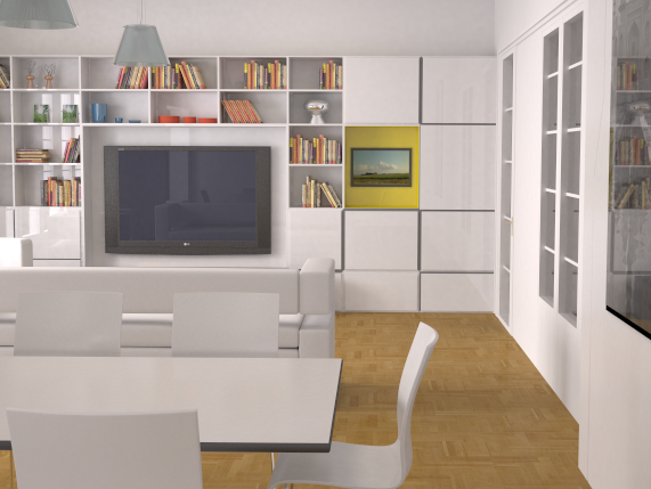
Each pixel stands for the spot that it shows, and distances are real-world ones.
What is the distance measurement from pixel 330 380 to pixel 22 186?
7186 millimetres

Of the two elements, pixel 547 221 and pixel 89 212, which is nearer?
pixel 547 221

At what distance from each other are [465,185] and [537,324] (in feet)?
8.89

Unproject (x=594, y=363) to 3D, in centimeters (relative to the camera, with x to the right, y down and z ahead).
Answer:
(124, 55, 465)

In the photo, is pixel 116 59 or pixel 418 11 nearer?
pixel 116 59

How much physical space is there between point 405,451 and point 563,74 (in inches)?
145

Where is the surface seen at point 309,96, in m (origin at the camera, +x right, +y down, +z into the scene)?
(-0.16, -1.47, 10.01)

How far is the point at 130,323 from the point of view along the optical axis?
616 centimetres

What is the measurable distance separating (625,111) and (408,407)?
159 cm

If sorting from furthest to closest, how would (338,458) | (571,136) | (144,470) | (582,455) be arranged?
(571,136)
(582,455)
(338,458)
(144,470)

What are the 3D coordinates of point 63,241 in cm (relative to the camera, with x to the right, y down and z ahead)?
(-256, -3, 996)

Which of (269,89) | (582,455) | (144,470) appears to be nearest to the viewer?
(144,470)

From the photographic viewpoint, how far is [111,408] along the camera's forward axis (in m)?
3.33

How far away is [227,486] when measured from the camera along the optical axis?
476cm

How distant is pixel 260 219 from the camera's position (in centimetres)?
1006

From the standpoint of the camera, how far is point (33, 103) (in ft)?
33.3

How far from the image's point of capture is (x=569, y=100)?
20.8 feet

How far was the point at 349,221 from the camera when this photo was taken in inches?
386

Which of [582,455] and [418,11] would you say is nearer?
[582,455]

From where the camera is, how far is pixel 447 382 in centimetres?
687

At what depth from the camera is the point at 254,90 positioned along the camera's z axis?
9747 millimetres

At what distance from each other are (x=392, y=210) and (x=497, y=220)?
40.1 inches

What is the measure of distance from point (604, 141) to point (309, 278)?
217 cm
